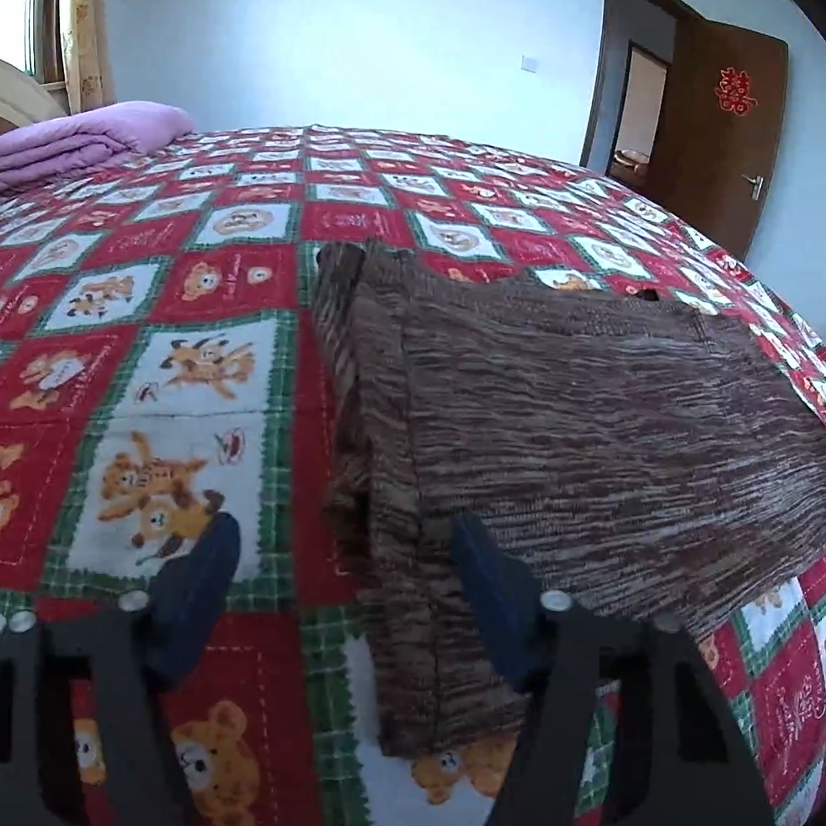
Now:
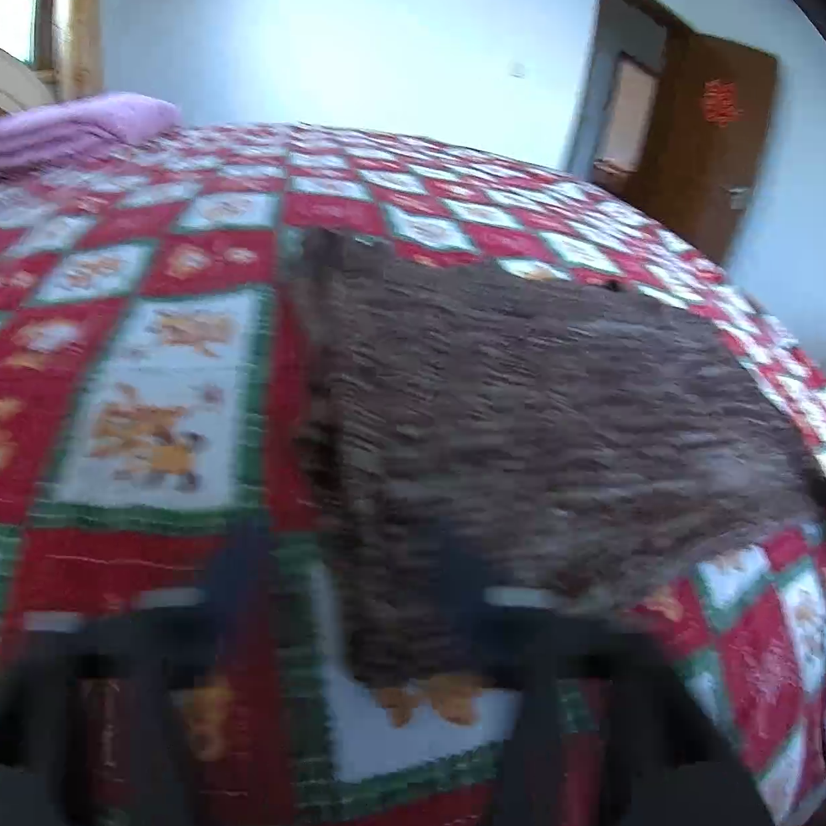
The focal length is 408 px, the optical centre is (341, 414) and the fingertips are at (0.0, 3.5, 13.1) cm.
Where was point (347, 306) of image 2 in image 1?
[379, 326]
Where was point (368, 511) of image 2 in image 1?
[404, 556]
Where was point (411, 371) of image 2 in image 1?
[446, 404]
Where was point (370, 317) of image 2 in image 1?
[402, 338]
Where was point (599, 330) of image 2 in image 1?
[638, 346]
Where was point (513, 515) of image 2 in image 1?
[557, 562]
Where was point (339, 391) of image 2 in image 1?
[371, 429]
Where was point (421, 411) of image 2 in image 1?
[458, 446]
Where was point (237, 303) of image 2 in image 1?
[256, 331]
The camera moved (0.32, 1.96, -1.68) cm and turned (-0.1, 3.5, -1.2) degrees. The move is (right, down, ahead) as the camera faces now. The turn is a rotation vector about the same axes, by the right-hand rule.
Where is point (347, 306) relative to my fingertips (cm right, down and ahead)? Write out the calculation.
Match in image 1: (379, 326)
Lens distortion: too large to triangulate
Depth ≈ 21.2 cm
Right of the camera ≈ 0.3 cm
Down from the camera ≈ -5.8 cm
Offset = (right, down, depth) − fingertips = (0.3, -5.8, 21.2) − (0.0, 3.5, 13.1) = (0.3, -9.3, 8.1) cm
Between the fingers? no
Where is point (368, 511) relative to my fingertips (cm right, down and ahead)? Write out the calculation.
Match in image 1: (404, 556)
Lens distortion: too large to triangulate
Depth ≈ 13.6 cm
Right of the camera = (x − centre x) × depth ÷ focal length = (368 − 341) × 13.6 ÷ 408 = 0.9 cm
Down from the camera = (y − centre y) × depth ÷ focal length = (511 − 414) × 13.6 ÷ 408 = 3.2 cm
Offset = (right, down, depth) − fingertips = (0.9, 3.2, 13.6) − (0.0, 3.5, 13.1) = (0.9, -0.3, 0.5) cm
Between the fingers? maybe
